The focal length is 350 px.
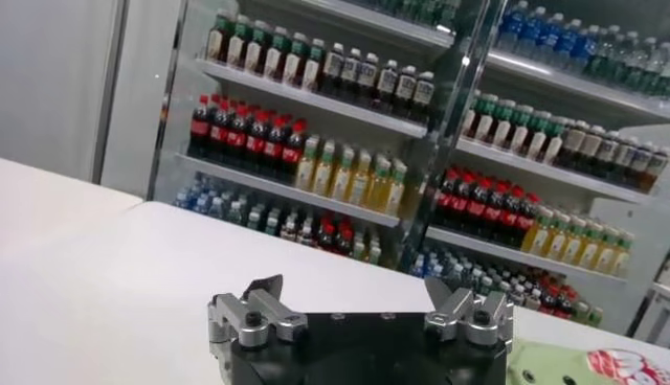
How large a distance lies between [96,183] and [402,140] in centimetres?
170.0

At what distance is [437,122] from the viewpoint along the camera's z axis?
124.2 centimetres

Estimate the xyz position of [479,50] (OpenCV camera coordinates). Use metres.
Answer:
(0.493, -0.501, 1.168)

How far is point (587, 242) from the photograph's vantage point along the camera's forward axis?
4.579 feet

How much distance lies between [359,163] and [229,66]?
0.61 metres

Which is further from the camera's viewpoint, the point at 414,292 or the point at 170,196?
the point at 170,196

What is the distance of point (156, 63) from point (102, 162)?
0.64m

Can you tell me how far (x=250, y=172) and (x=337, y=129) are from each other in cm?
49.0

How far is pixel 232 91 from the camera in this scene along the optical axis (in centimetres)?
159.3

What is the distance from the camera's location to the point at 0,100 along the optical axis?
1.88m

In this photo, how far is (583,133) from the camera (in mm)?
1349

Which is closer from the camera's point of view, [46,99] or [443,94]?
[443,94]

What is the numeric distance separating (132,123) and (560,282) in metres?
2.30

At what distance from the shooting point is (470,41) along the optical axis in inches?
45.21

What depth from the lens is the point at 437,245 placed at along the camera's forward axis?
5.294 feet

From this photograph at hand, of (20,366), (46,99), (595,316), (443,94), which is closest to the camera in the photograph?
(20,366)

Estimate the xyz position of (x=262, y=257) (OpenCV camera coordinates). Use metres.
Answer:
(-0.115, 0.094, 0.545)

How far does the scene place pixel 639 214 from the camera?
1450 millimetres

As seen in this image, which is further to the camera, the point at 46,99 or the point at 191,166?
the point at 46,99

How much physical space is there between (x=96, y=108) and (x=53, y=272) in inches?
75.72

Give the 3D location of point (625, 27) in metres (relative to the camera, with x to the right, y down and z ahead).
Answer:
(1.221, -0.716, 1.441)

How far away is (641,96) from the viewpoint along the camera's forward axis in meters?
1.37

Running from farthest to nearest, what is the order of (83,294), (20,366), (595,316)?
(595,316)
(83,294)
(20,366)
